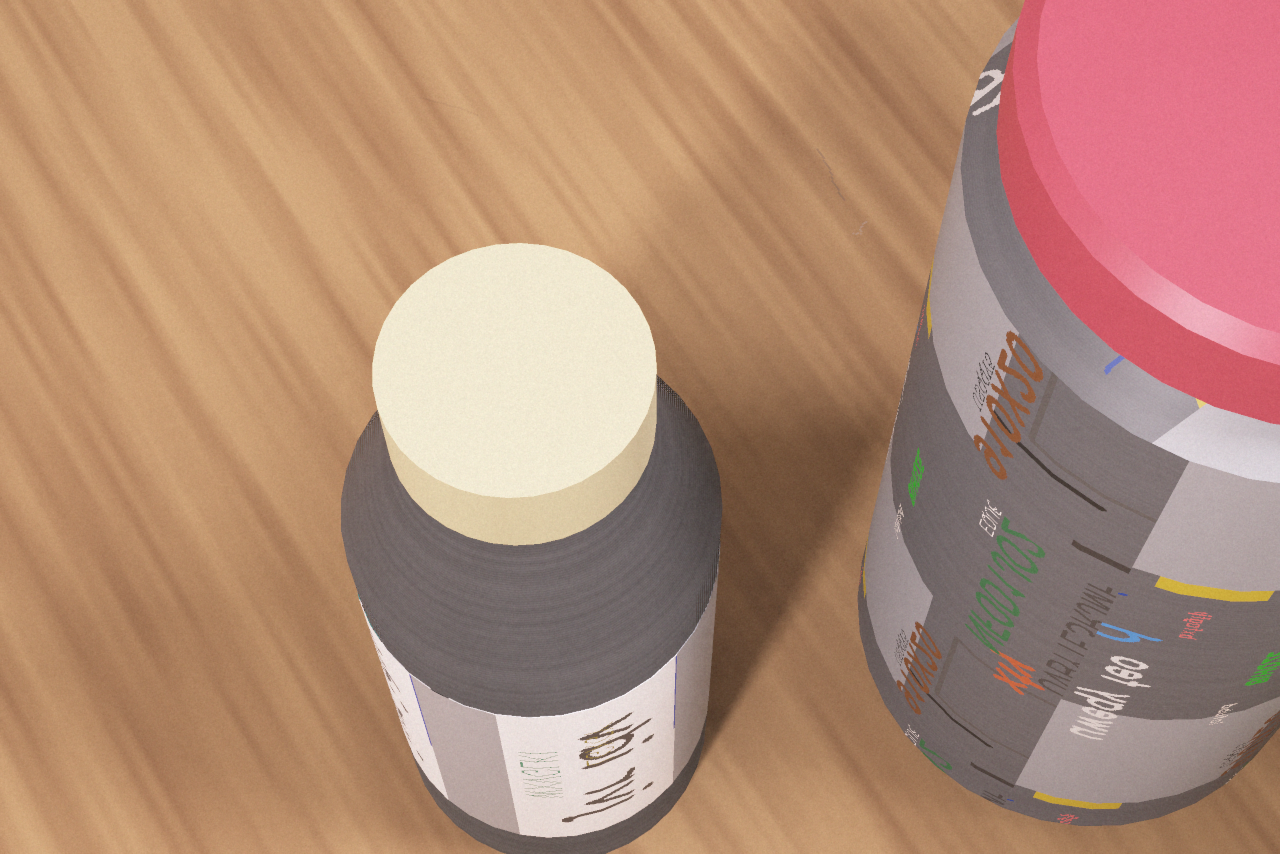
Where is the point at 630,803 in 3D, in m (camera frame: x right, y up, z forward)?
(-0.001, -0.053, 0.314)

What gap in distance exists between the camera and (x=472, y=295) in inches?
9.34

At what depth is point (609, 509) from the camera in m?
0.240

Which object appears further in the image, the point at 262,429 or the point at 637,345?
the point at 262,429

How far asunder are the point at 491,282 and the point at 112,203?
164 millimetres

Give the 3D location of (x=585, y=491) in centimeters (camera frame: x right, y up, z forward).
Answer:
(-0.6, -0.7, 23.1)

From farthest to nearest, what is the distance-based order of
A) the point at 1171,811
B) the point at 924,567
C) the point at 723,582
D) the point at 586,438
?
1. the point at 723,582
2. the point at 1171,811
3. the point at 924,567
4. the point at 586,438

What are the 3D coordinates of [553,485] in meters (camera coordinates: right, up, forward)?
(-0.009, -0.006, 0.228)

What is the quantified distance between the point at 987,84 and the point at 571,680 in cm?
8.3

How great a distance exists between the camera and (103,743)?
1.119ft

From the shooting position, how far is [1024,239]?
0.218m

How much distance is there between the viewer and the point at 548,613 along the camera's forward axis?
249 mm

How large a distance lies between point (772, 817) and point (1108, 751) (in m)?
0.060

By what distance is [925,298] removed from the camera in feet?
0.865

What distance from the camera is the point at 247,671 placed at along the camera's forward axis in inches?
13.62

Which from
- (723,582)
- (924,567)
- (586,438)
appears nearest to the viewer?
(586,438)

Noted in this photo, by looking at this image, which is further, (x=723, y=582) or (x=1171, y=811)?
(x=723, y=582)

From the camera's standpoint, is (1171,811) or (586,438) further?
(1171,811)

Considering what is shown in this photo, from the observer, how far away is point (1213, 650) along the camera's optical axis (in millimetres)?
257

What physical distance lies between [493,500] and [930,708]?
110mm

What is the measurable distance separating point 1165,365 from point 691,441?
6.9 centimetres

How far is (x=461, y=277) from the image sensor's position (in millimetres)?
238

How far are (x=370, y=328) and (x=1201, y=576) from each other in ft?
0.568
